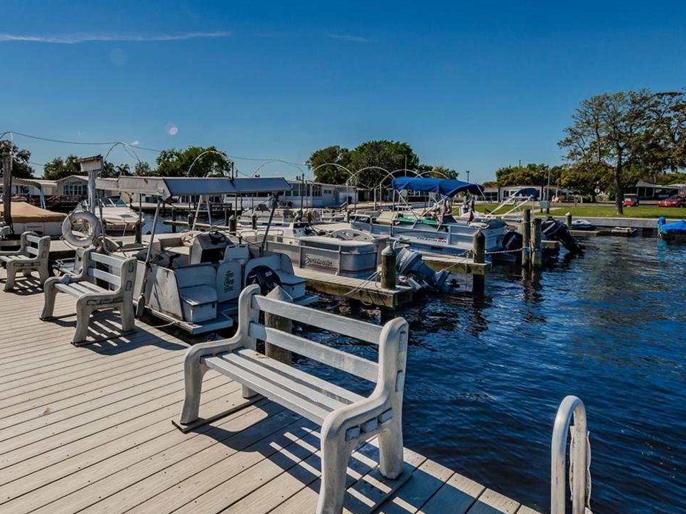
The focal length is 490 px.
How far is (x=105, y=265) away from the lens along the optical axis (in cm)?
757

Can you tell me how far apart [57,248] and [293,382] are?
38.2 ft

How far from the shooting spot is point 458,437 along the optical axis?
261 inches

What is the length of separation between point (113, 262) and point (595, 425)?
7.03 metres

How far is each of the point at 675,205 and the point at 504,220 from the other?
95.6 ft

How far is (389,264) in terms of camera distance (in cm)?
1288

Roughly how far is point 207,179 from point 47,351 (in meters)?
3.57

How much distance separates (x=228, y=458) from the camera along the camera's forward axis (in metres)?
3.46

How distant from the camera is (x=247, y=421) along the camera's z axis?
403 cm

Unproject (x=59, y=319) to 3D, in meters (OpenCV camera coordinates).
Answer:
(-4.33, 0.96, 6.83)

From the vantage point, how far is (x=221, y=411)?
13.6 feet

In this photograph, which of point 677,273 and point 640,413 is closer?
point 640,413

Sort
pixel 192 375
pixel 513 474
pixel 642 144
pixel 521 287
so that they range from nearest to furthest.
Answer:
pixel 192 375 < pixel 513 474 < pixel 521 287 < pixel 642 144

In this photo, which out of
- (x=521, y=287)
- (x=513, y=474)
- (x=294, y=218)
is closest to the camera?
(x=513, y=474)

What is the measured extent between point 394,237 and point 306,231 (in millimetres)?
4282

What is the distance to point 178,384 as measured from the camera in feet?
15.4

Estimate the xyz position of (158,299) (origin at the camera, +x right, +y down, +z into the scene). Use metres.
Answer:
(-3.10, 0.72, 7.78)

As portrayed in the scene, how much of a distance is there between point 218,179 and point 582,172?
5262cm

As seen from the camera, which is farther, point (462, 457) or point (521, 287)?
point (521, 287)

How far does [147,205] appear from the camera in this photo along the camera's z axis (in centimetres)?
1247

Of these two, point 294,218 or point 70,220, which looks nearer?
point 70,220

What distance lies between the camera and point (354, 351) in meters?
10.3

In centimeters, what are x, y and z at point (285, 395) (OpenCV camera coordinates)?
(-41, 94, 329)
